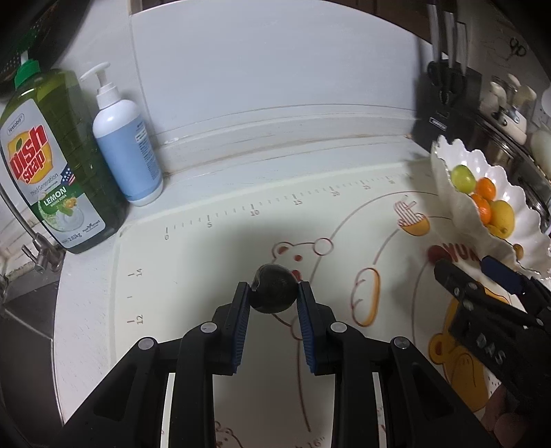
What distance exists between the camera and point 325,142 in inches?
12.90

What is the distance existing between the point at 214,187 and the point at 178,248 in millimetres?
95

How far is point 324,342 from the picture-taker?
71 mm

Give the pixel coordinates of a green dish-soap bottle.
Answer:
[59, 162]

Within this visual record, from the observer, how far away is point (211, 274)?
178 mm

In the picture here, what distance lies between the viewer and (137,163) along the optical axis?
7.70 inches

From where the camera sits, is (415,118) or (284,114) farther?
(415,118)

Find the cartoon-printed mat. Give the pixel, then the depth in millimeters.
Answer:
(207,262), 186 millimeters

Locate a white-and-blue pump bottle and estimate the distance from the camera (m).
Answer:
(126, 145), 0.171 m

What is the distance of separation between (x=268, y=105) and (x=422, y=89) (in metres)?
0.376

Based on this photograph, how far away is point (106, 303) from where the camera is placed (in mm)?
154

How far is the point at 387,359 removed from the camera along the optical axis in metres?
0.060

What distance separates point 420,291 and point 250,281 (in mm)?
158

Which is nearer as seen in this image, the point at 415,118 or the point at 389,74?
the point at 389,74

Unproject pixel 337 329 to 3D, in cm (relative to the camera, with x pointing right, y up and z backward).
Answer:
(2.5, -3.7, -7.4)

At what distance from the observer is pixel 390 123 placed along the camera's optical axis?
346 millimetres

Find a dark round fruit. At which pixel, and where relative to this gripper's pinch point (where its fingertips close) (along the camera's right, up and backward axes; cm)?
[274, 293], offset (0.1, 0.3, 1.8)

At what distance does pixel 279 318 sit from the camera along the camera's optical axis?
153 millimetres

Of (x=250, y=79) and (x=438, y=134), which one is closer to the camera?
(x=250, y=79)

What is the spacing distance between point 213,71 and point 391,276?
0.312 metres

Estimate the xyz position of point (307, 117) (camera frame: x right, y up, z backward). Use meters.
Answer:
(0.053, 0.182, -0.294)
